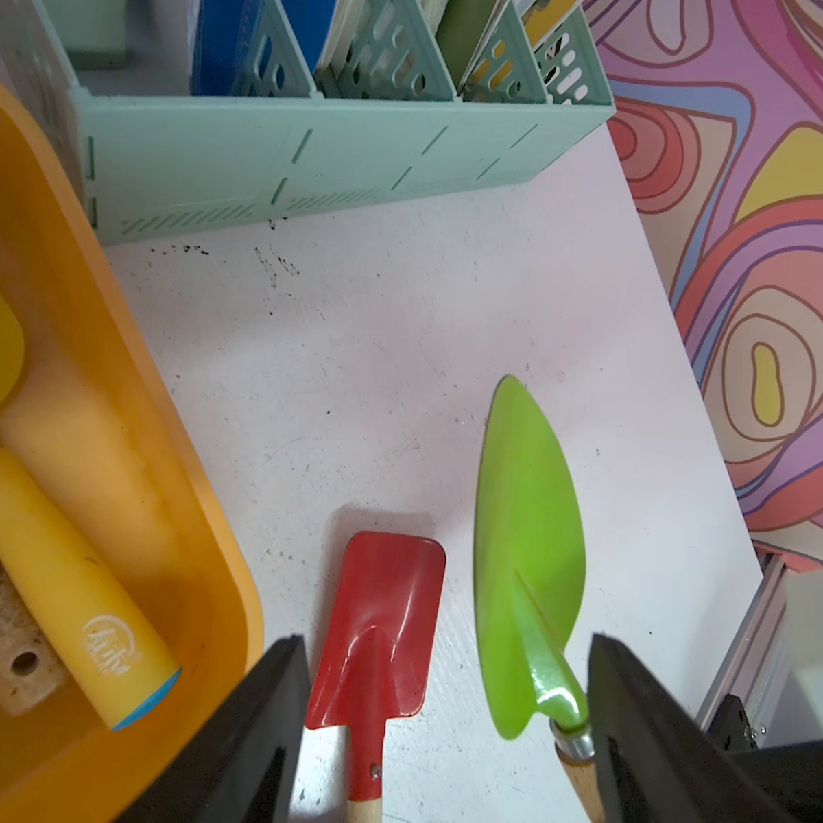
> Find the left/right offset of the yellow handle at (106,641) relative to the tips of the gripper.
4.5in left
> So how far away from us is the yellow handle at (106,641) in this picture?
6.2in
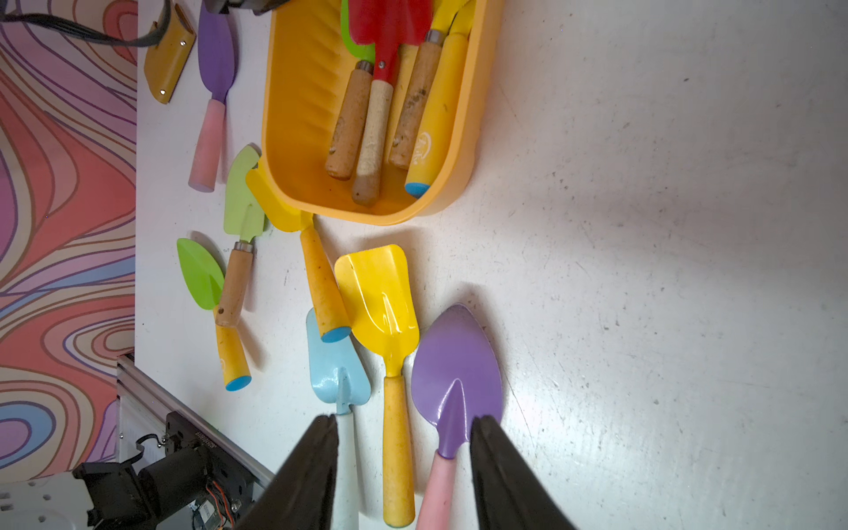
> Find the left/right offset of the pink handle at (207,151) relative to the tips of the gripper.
9.3in left
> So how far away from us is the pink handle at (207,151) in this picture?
13.5in
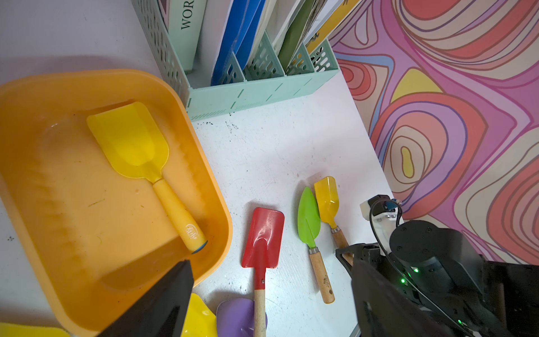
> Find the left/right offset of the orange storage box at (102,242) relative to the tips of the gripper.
7.8in left
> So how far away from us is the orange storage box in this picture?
8.7in
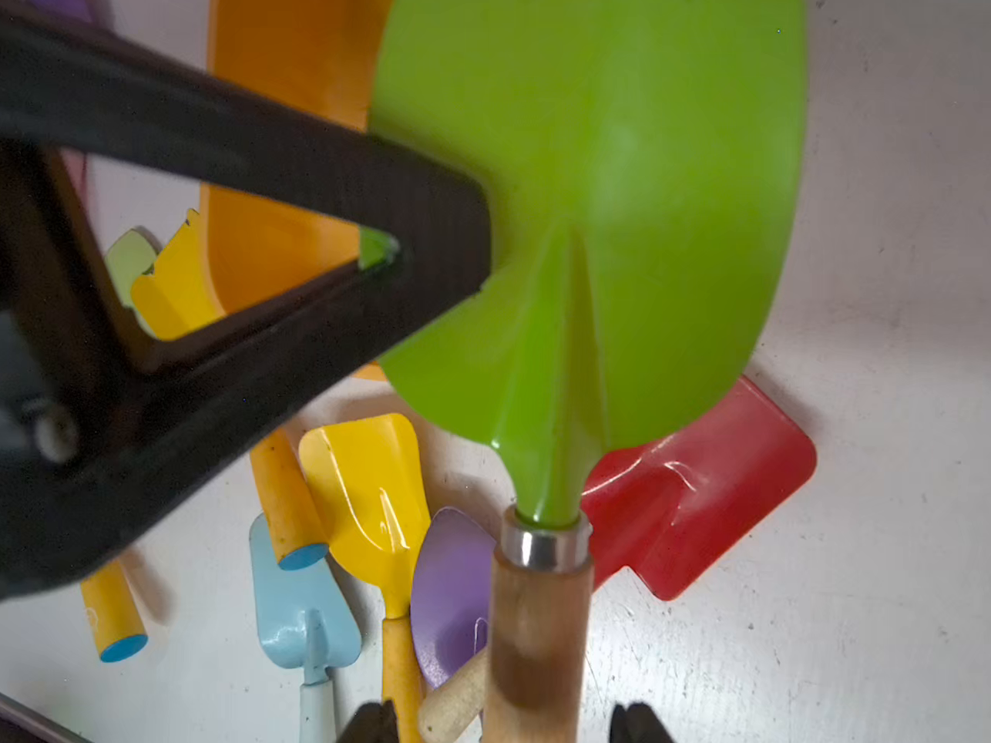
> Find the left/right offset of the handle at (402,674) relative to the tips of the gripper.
2.4in left
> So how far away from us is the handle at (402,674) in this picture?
10.7in
